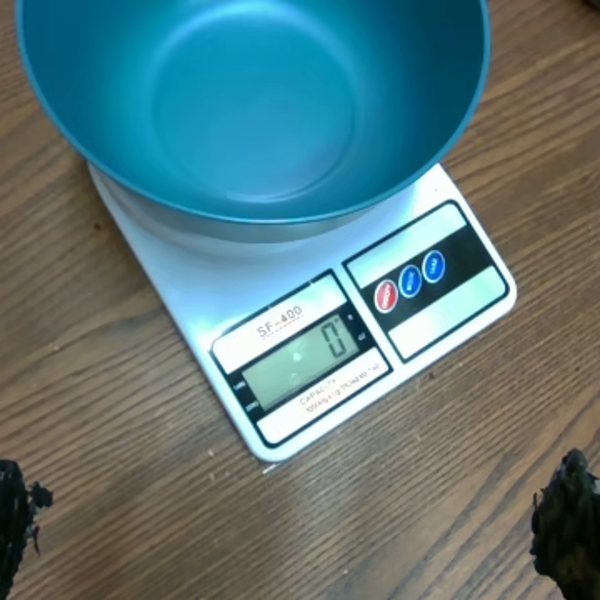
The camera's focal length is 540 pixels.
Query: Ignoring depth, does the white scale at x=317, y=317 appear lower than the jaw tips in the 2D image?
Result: no
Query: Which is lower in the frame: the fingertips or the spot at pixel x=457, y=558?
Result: the spot at pixel x=457, y=558
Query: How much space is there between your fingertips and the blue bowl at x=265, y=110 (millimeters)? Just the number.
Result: 196
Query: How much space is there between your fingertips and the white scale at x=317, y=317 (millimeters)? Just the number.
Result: 156
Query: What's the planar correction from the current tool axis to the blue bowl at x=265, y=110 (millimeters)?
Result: left: 13, up: 42
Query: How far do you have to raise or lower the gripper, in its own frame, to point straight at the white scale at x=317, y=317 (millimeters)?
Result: down: 43
